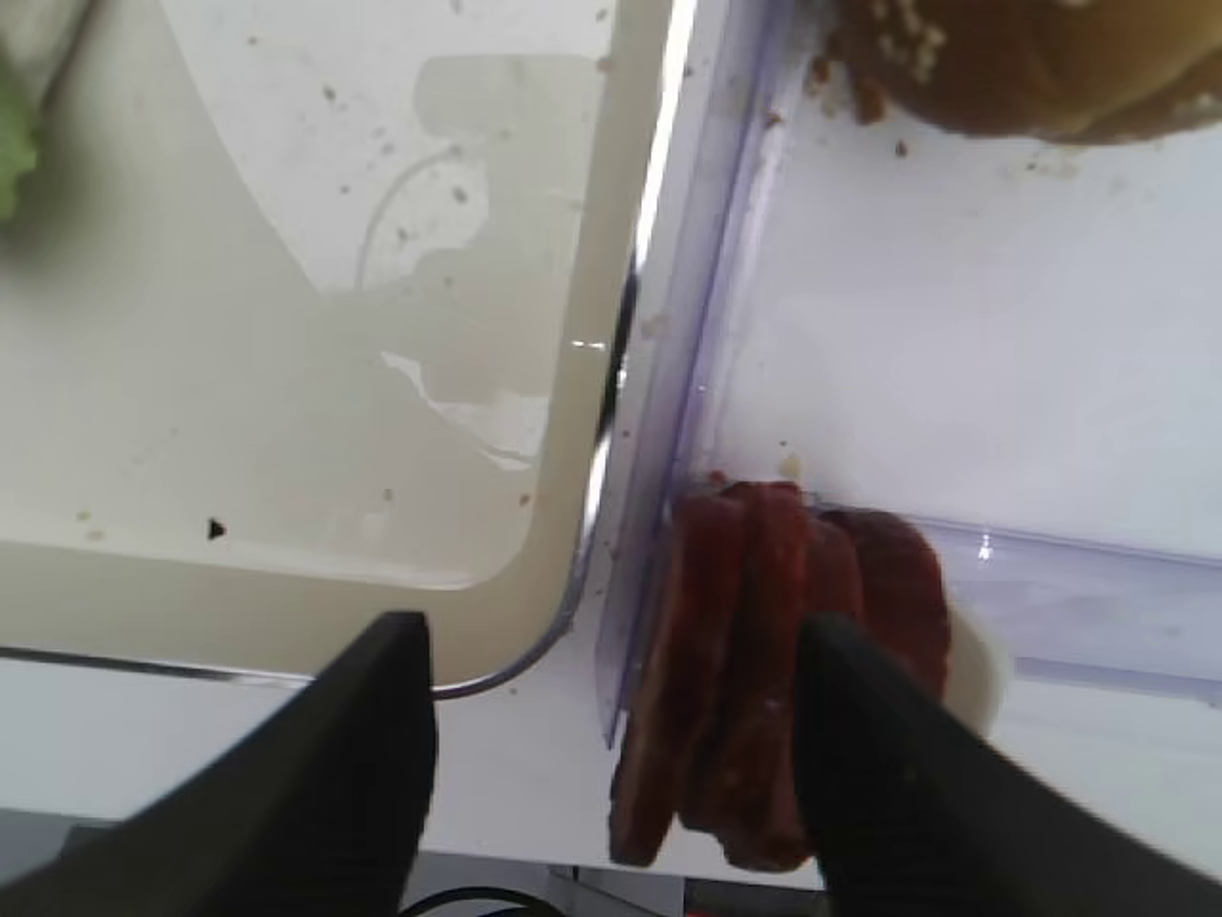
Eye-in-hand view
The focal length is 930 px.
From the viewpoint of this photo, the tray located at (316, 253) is 7.0 in away.
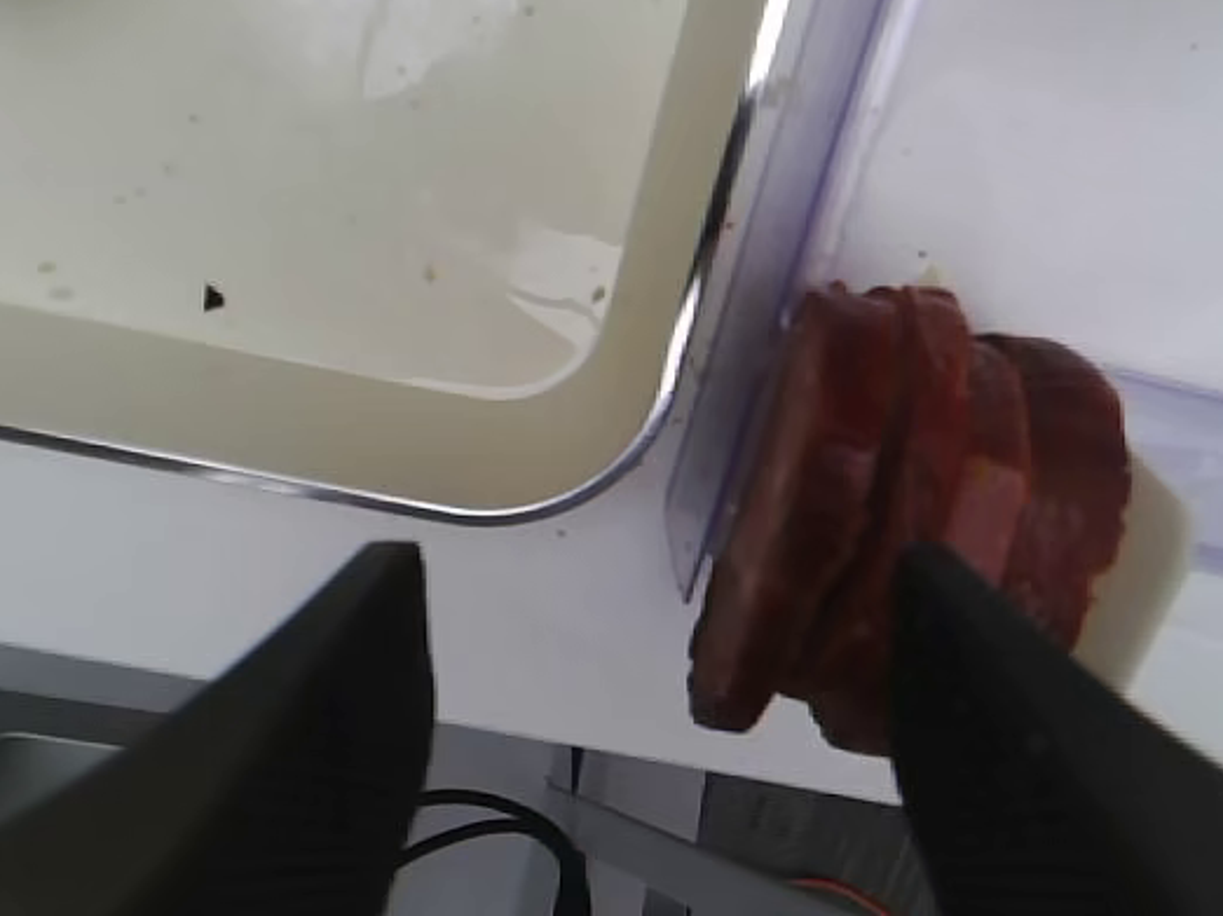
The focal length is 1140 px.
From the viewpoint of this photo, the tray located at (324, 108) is 7.1 in away.
